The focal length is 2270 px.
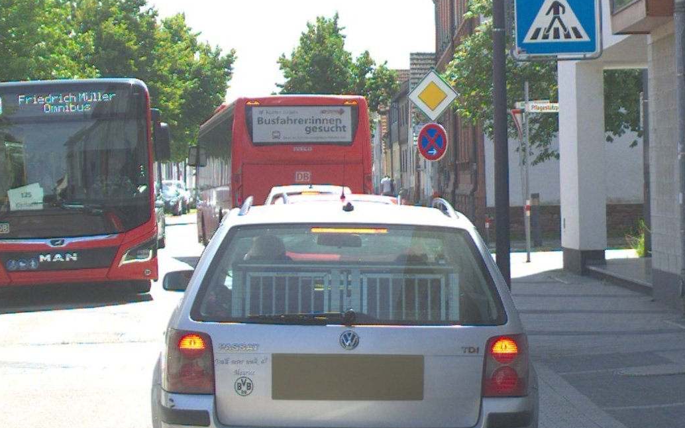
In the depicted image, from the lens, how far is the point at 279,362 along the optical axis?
9.42 meters

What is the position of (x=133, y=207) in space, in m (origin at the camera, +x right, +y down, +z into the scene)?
(-2.71, -0.08, 29.46)

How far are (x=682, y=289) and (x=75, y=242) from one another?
813cm

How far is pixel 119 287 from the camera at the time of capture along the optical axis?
105 ft

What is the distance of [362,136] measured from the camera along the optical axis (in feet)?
132

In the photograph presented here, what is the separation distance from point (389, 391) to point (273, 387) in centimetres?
48

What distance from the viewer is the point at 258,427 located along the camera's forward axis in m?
9.42

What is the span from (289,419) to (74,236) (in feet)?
66.1

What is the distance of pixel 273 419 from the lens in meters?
9.44

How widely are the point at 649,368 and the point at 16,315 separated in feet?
35.8

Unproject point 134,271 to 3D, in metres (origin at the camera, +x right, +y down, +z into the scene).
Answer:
(-2.71, 0.74, 29.54)

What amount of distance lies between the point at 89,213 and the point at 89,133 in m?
1.03

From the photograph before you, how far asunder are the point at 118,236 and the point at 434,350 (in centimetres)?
2030

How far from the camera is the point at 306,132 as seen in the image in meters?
40.1

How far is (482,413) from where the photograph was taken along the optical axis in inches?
372

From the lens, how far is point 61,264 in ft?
96.4

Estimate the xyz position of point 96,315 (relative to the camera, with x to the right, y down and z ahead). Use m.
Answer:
(-2.85, 1.16, 26.34)

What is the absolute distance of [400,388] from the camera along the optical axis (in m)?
9.48
